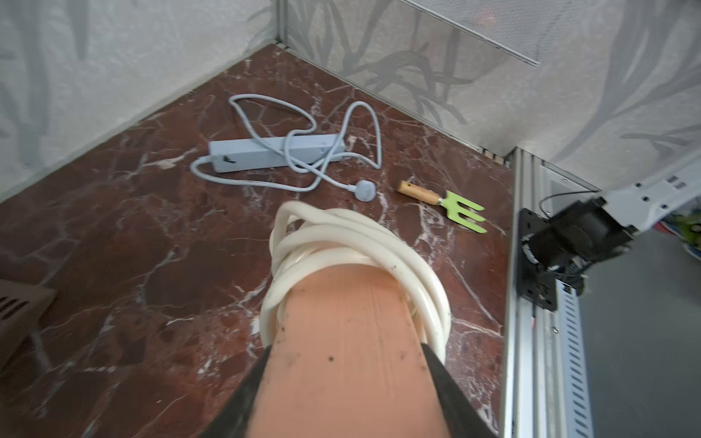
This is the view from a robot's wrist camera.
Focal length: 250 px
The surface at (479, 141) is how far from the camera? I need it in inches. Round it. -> I'd say 28 in.
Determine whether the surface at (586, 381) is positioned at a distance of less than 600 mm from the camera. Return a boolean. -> true
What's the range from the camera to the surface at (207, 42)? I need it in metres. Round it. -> It's roughly 0.54 m from the lens.
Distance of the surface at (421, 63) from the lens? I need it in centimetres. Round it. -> Roughly 63 cm from the viewpoint.
